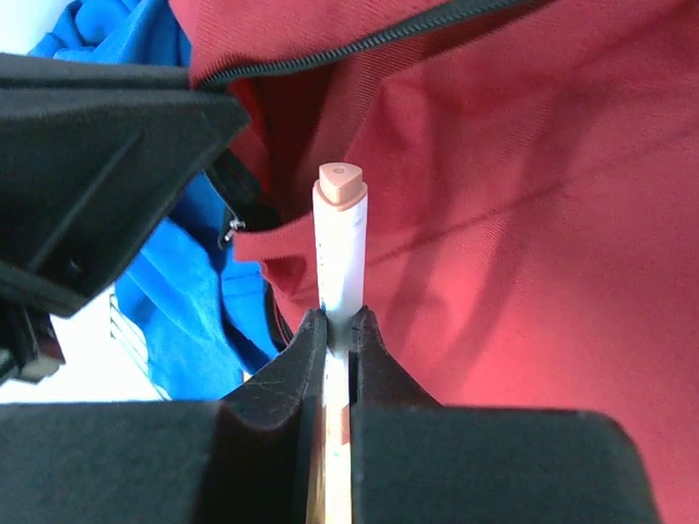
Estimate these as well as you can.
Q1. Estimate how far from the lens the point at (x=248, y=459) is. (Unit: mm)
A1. 43 millimetres

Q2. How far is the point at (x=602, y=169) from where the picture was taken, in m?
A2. 0.149 metres

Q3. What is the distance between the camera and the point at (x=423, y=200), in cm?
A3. 19.5 centimetres

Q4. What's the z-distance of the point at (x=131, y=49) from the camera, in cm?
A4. 32.7 centimetres

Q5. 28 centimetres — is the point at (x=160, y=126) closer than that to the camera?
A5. yes

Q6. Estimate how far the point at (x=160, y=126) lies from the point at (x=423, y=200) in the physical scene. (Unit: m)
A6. 0.104 metres

